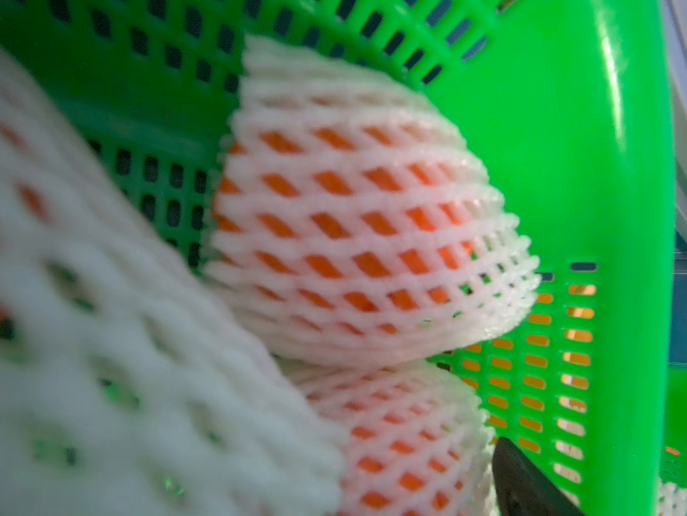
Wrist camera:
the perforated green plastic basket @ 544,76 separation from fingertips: 11.2 cm
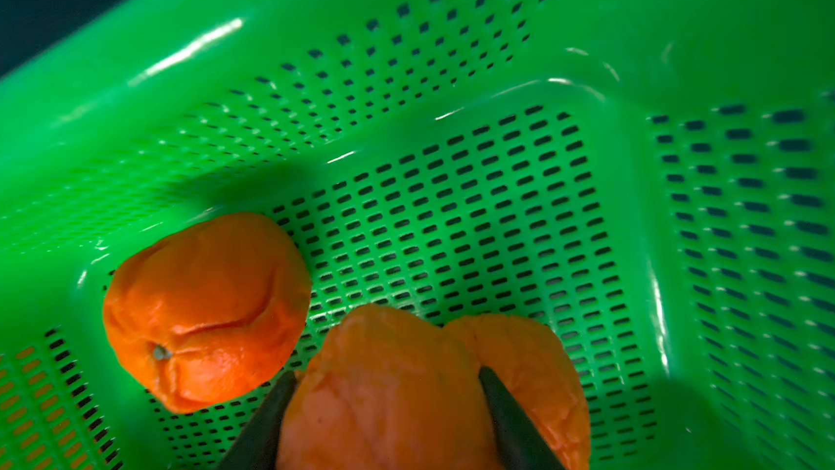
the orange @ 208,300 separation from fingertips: 6.4 cm
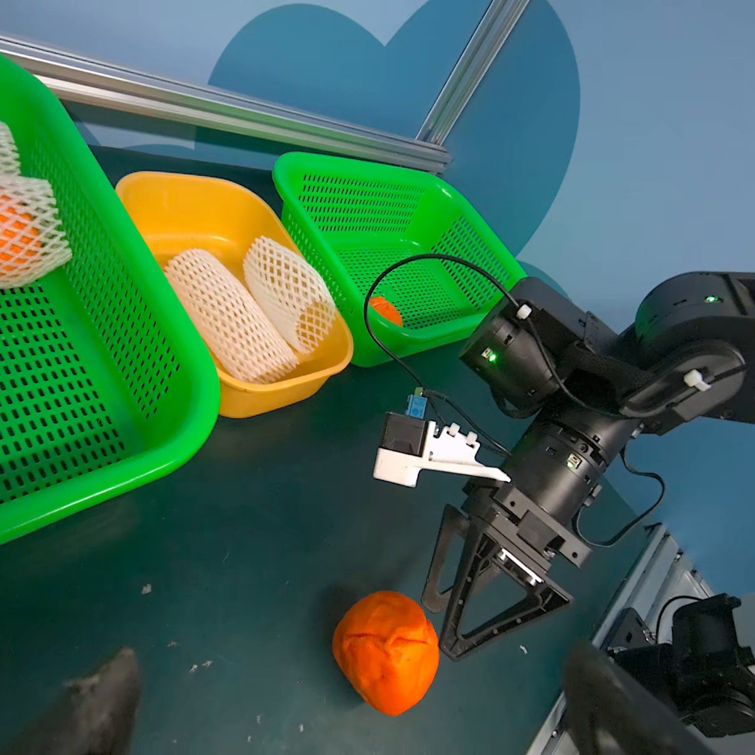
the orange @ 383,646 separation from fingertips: 21.7 cm
